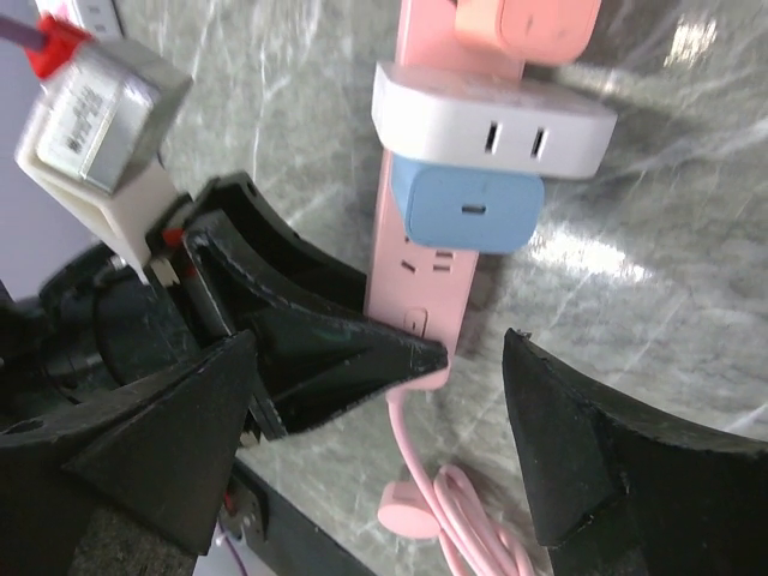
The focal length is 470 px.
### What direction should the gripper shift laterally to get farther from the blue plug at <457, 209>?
left

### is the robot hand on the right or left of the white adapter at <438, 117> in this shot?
left

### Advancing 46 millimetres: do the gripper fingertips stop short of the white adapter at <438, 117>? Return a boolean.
false

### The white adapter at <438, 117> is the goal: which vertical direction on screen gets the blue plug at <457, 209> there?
up

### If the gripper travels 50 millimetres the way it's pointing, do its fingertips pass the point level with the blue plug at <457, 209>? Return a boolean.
true

